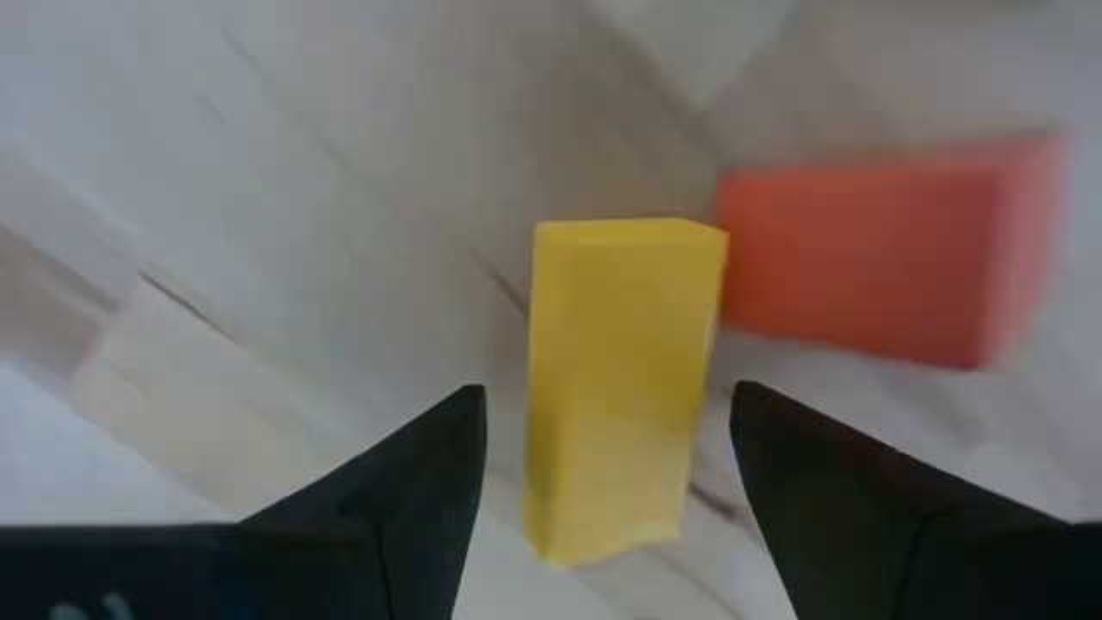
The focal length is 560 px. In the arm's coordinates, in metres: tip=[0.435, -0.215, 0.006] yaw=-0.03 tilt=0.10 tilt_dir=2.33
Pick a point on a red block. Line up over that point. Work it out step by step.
Red block: pixel (892, 248)
Going straight down, the gripper lands at: (611, 411)
Error right in the image ~ 0.041 m
Error up in the image ~ 0.035 m
Image right, in the arm's axes = (cos(yaw), sin(yaw)) = (cos(-0.03), sin(-0.03)) = (1.000, -0.030)
Image up, in the arm's axes = (-sin(yaw), cos(yaw)) = (0.030, 1.000)
Move = error right * image right + error up * image up = 0.041 * (1.000, -0.030) + 0.035 * (0.030, 1.000) = (0.042, 0.034) m
Target = tip + move = (0.435, -0.215) + (0.042, 0.034) = (0.477, -0.181) m
Length of the move = sqrt(0.042**2 + 0.034**2) = 0.054 m
Already lined up (within 0.02 m)? 0.054 >= 0.02, so no
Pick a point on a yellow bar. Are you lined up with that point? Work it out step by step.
Yellow bar: pixel (629, 272)
Going straight down, the gripper lands at: (611, 411)
Error right in the image ~ 0.002 m
Error up in the image ~ 0.032 m
Image right, in the arm's axes = (cos(yaw), sin(yaw)) = (cos(-0.03), sin(-0.03)) = (1.000, -0.030)
Image up, in the arm's axes = (-sin(yaw), cos(yaw)) = (0.030, 1.000)
Move = error right * image right + error up * image up = 0.002 * (1.000, -0.030) + 0.032 * (0.030, 1.000) = (0.003, 0.032) m
Target = tip + move = (0.435, -0.215) + (0.003, 0.032) = (0.438, -0.183) m
Length of the move = sqrt(0.003**2 + 0.032**2) = 0.032 m
Lined up (within 0.02 m)? 0.032 >= 0.02, so no
